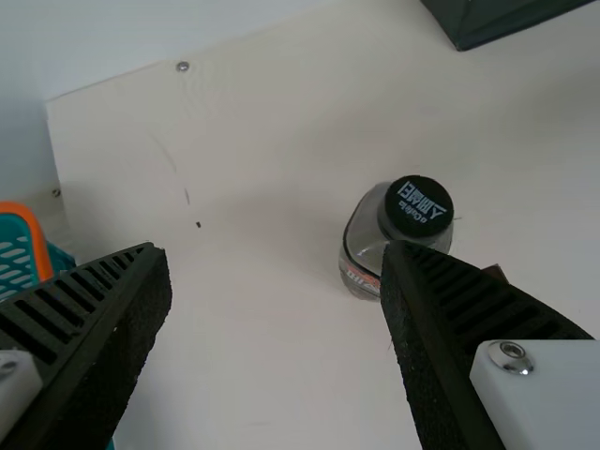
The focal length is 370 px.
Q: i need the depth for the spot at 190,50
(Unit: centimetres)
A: About 45.2 centimetres.
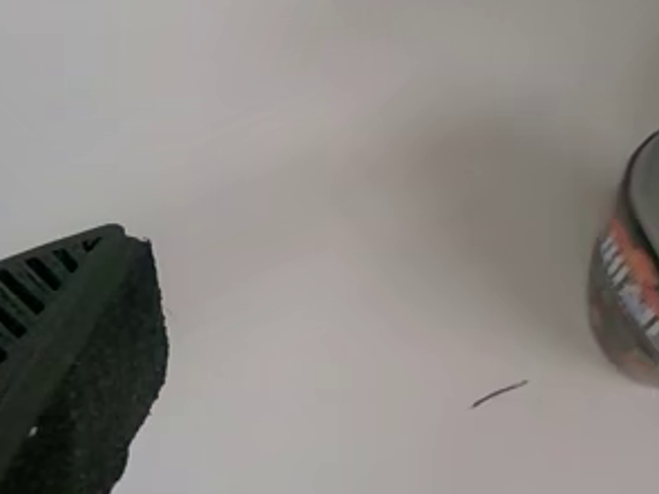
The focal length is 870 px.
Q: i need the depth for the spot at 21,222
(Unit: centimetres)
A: About 36.8 centimetres.
